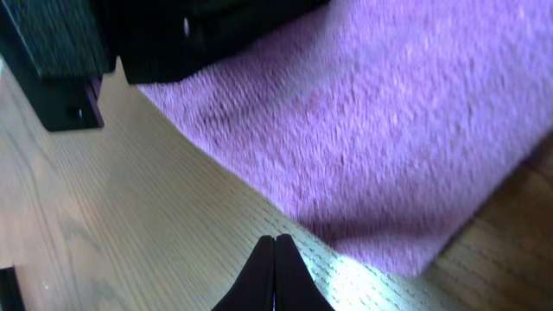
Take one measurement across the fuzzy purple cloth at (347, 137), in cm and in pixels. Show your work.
Real span ≈ 15.8 cm
Edges: (187, 137), (543, 137)
Span in the image = 543 - 187 = 356 px
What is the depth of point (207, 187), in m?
0.17
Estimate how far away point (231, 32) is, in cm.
10.2
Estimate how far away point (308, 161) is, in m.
0.12
